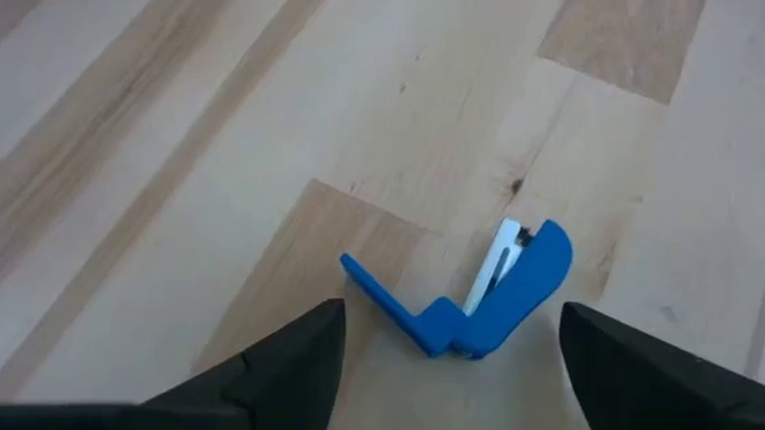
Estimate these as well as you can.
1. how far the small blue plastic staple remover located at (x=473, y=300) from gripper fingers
About 0.7 cm from the small blue plastic staple remover located at (x=473, y=300).
